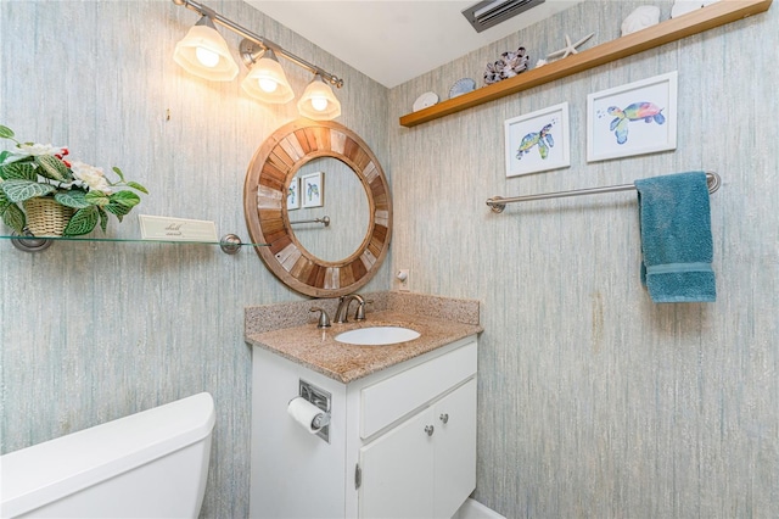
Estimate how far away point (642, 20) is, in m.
1.06
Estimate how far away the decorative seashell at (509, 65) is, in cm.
133.8
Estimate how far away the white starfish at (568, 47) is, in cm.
119.9
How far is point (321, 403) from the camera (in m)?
0.94
